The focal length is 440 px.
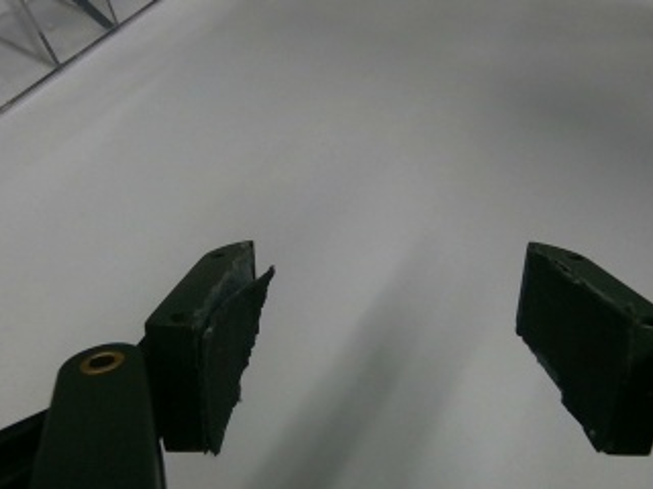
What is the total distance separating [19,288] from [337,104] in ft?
0.538

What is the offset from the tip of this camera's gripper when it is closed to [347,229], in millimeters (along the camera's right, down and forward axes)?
(-6, -14, 83)

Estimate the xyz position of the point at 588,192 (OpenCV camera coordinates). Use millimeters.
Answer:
(129, -26, 211)

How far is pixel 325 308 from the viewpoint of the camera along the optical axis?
176mm

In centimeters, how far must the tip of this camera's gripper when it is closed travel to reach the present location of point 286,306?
7.3

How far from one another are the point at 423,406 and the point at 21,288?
0.522 feet

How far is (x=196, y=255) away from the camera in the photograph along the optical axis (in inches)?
7.33

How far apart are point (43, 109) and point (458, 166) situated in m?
0.205

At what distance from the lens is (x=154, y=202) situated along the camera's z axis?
0.651 ft

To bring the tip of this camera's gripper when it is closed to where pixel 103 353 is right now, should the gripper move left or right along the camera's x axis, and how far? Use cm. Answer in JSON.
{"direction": "left", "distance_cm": 5.0}

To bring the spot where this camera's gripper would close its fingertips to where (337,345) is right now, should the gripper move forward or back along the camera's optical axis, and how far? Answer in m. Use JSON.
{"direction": "forward", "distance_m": 0.056}

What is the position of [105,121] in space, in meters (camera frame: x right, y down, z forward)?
(-0.108, -0.060, 0.221)

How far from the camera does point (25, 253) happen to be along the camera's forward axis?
18.4 cm

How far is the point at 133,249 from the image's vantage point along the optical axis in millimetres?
186

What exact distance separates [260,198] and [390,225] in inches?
2.35

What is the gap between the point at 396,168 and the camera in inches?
8.41

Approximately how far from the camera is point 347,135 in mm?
223

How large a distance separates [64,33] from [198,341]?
0.236m

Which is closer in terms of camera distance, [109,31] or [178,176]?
[178,176]

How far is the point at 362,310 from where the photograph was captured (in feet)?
0.579

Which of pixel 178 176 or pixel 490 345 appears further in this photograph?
pixel 178 176

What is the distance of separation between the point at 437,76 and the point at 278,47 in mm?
92

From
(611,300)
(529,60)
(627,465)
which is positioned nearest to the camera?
(611,300)

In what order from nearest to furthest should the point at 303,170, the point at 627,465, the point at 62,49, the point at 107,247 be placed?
1. the point at 627,465
2. the point at 107,247
3. the point at 303,170
4. the point at 62,49

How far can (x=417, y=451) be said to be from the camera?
0.494 ft

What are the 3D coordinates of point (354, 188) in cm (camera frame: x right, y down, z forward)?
(1.3, -2.6, 20.7)
